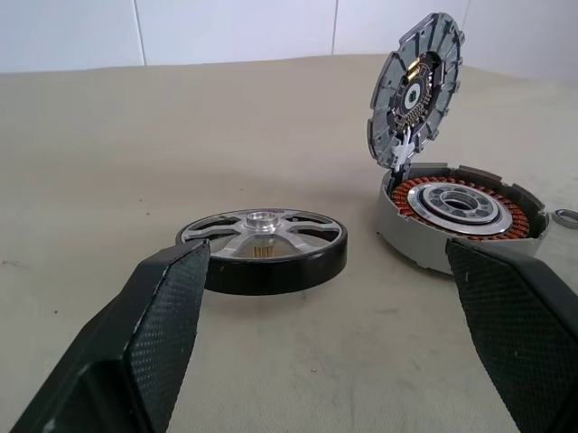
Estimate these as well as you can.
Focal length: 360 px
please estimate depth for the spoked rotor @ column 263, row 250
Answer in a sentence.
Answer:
Along the camera's viewing axis, the spoked rotor @ column 263, row 250 is 15.9 centimetres out.
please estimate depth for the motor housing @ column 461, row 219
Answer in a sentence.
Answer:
Along the camera's viewing axis, the motor housing @ column 461, row 219 is 18.5 centimetres out.
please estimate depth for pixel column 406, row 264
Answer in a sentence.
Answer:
Along the camera's viewing axis, pixel column 406, row 264 is 19.1 centimetres out.
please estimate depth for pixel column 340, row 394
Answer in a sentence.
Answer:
Along the camera's viewing axis, pixel column 340, row 394 is 12.7 centimetres out.
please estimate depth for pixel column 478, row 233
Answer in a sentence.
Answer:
Along the camera's viewing axis, pixel column 478, row 233 is 17.9 centimetres out.
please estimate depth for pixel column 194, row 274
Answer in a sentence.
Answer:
Along the camera's viewing axis, pixel column 194, row 274 is 9.0 centimetres out.
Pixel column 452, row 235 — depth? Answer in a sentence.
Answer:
The camera is separated from pixel column 452, row 235 by 16.6 centimetres.
